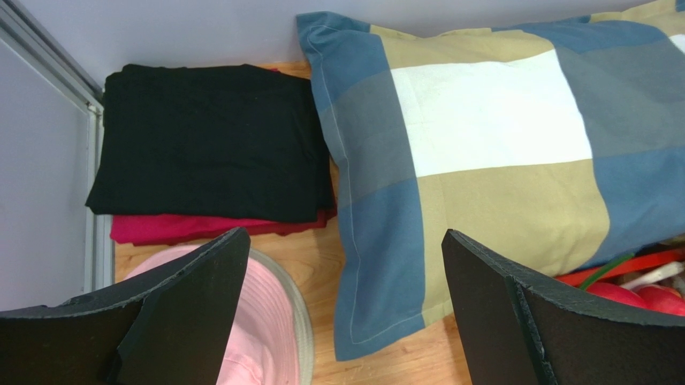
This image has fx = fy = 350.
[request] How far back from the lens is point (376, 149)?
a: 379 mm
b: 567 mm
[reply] a
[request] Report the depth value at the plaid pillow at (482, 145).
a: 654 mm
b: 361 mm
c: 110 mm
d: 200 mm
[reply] b
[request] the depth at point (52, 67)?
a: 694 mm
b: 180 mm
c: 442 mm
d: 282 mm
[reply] c
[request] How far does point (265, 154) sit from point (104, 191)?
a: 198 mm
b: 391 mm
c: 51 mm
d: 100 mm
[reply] a
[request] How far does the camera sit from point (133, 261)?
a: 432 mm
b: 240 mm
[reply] a
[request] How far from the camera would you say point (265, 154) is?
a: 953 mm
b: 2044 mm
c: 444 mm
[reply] c
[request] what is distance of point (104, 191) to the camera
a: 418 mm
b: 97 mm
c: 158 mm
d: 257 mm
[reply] a
